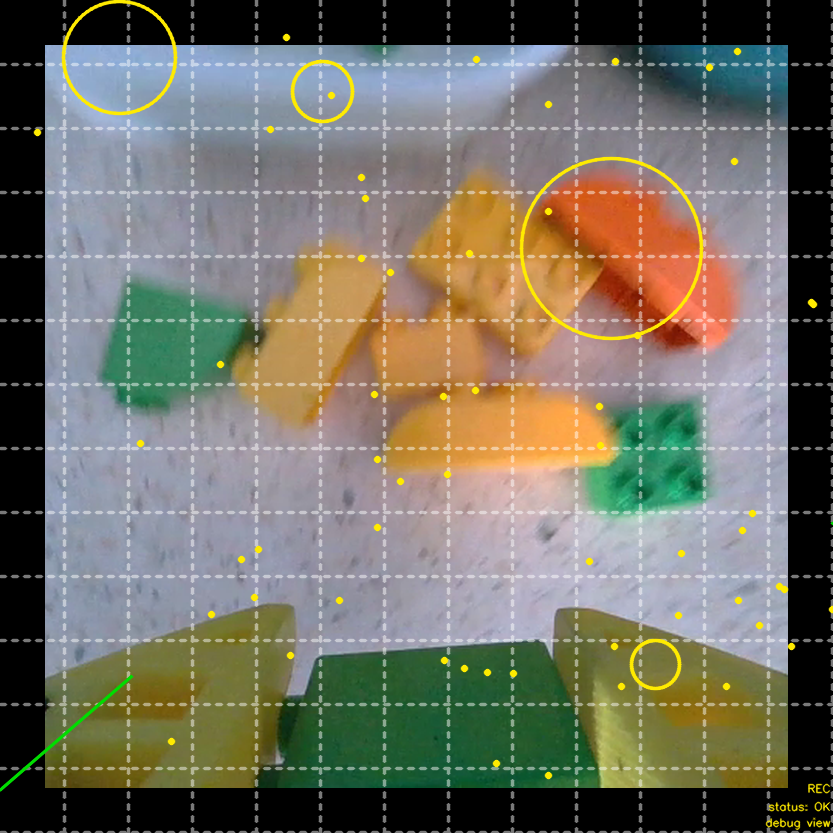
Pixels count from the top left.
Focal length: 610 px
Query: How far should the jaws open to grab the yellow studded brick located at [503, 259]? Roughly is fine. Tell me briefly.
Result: I'd estimate 3 centimeters.
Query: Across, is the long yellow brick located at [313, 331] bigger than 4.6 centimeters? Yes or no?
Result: No.
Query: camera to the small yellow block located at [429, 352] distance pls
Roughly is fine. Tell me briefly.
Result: Looks like 17 centimeters.
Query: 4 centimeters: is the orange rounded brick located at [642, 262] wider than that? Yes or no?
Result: No.
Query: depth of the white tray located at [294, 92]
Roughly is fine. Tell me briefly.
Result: It's 12 centimeters away.
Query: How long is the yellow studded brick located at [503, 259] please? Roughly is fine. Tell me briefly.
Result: It comes to about 5 centimeters.
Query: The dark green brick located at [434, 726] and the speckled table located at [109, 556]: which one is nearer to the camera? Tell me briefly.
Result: The dark green brick is nearer the lens.
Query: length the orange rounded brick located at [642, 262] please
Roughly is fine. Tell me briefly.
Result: Roughly 6 centimeters.
